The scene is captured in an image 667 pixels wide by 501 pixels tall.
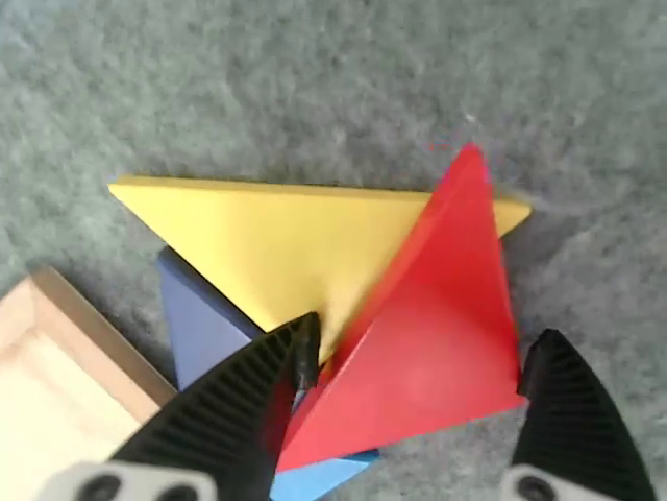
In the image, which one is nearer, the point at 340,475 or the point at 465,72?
the point at 465,72

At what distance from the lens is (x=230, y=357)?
0.11 m

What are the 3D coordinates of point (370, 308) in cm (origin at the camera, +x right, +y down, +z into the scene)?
(0.8, 1.6, 12.8)

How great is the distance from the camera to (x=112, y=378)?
0.469 feet

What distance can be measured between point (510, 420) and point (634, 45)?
0.334ft

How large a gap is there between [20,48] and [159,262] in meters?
0.07

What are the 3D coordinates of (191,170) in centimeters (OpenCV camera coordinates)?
(-4.1, -2.1, 12.6)

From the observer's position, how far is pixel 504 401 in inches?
5.20

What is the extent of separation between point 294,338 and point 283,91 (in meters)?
0.06

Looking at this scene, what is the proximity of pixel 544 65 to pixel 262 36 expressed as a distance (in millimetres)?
65

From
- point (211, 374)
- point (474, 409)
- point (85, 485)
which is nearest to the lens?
point (85, 485)

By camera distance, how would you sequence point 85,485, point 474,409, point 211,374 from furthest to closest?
point 474,409 > point 211,374 > point 85,485

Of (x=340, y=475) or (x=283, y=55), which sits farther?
(x=340, y=475)

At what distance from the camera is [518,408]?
136 millimetres

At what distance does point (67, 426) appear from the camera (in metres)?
0.16

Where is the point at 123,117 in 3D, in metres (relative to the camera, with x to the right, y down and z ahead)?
(-0.057, -0.035, 0.123)

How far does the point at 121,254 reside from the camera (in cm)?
13.7

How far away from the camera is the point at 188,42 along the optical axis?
0.11 metres

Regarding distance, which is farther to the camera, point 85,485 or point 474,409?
point 474,409

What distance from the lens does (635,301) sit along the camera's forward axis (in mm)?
120

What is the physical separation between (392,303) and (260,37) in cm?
7.3

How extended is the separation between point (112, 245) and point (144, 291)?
0.02m

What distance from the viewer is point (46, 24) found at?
0.12 meters
